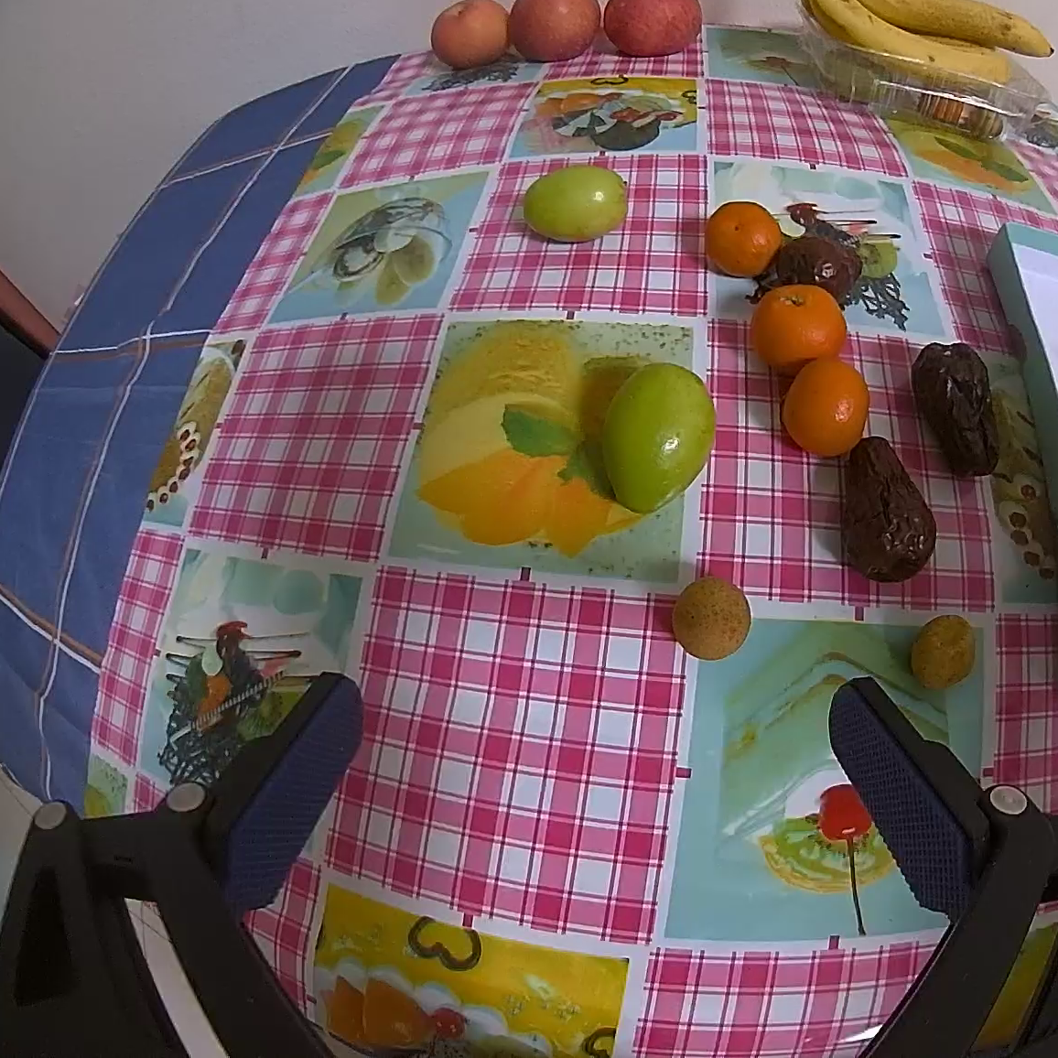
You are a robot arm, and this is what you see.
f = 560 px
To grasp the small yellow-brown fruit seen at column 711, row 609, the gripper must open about 25 mm.
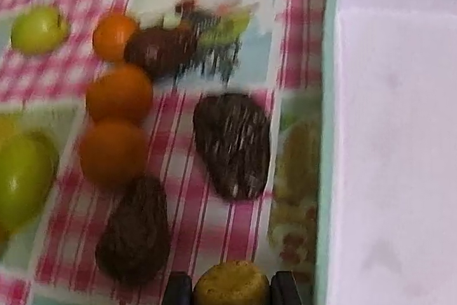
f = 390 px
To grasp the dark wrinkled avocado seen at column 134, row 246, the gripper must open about 30 mm.
